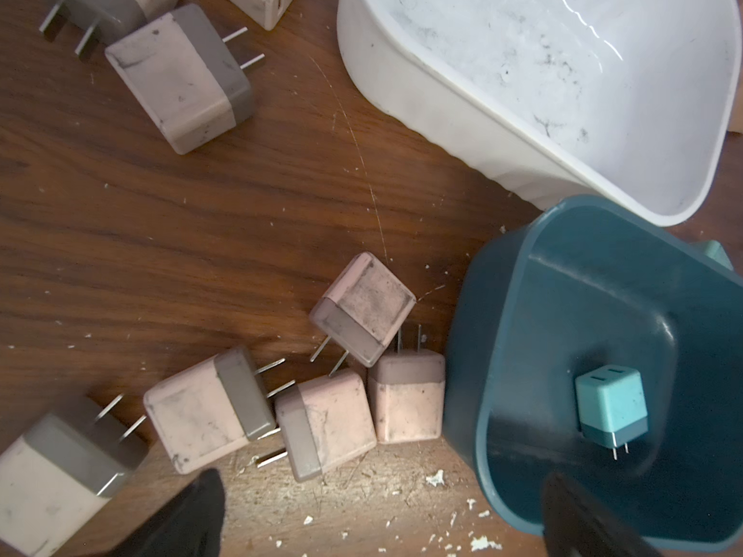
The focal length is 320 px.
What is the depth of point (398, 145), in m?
0.200
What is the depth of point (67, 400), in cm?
14.9
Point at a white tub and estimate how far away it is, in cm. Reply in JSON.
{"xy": [571, 83], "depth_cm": 24.0}
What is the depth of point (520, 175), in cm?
19.0
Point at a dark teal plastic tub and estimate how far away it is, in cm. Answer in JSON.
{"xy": [587, 289], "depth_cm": 24.9}
